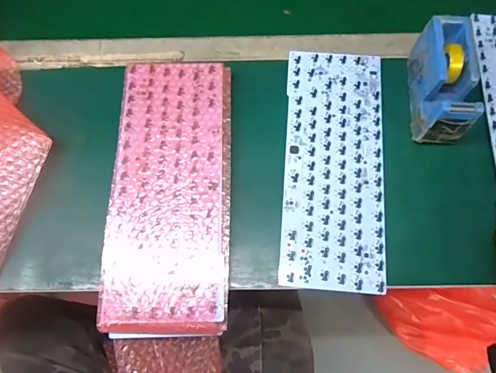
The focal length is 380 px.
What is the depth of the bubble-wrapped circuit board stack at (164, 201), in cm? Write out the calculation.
Edges: (171, 63), (161, 336)
Actual size ≈ 31.5 cm
Size in the image = √((171 − 161)² + (336 − 63)²) = 273 px
Depth = focal length × actual size ÷ size in the image = 380 × 31.5 ÷ 273 = 43.8 cm
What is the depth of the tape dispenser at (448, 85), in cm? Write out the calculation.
Edges: (441, 15), (448, 142)
Actual size ≈ 15.3 cm
Size in the image = √((448 − 441)² + (142 − 15)²) = 127 px
Depth = focal length × actual size ÷ size in the image = 380 × 15.3 ÷ 127 = 45.8 cm
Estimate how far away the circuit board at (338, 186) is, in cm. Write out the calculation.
Edges: (341, 54), (331, 291)
Actual size ≈ 29.4 cm
Size in the image = √((341 − 331)² + (291 − 54)²) = 237 px
Depth = focal length × actual size ÷ size in the image = 380 × 29.4 ÷ 237 = 47.1 cm
